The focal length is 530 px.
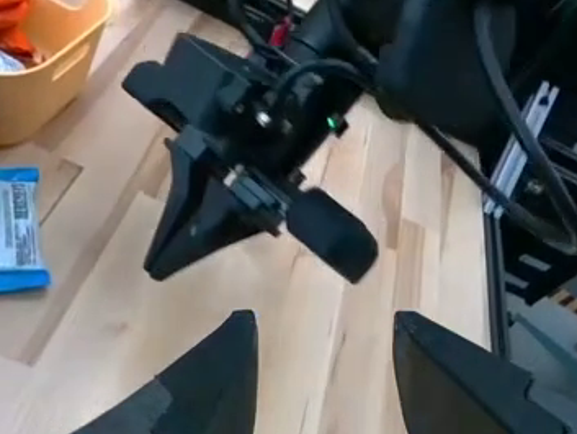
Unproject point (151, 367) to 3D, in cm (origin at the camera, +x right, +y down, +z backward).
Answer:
(-8.5, 9.3, -32.3)

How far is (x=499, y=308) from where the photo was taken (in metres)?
0.484

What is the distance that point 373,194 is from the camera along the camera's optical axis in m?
0.516

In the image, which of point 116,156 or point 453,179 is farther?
point 453,179

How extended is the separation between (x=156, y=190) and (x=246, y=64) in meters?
0.182

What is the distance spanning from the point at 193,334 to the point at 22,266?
0.115 meters

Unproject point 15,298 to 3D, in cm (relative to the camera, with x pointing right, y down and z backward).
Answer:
(-16.6, 5.0, -31.6)

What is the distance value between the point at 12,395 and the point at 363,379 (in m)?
0.228

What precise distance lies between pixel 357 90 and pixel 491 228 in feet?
1.055

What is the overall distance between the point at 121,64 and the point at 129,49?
0.027 metres

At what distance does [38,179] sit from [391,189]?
324 mm

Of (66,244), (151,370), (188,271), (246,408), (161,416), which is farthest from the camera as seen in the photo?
(188,271)

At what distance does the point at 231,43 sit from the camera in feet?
1.904

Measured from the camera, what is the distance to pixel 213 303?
36.9cm

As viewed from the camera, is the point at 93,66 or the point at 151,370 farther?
the point at 93,66

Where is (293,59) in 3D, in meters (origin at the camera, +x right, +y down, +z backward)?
(0.002, -0.085, -0.291)

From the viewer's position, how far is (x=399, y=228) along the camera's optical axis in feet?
1.639

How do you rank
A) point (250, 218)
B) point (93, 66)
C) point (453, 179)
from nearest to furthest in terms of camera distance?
1. point (250, 218)
2. point (93, 66)
3. point (453, 179)

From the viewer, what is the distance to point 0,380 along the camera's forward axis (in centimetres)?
28.4

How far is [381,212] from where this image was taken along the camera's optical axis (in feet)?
1.654

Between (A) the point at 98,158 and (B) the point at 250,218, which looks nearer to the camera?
(B) the point at 250,218

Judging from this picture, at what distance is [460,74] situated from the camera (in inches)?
9.11

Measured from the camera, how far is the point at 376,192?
520mm
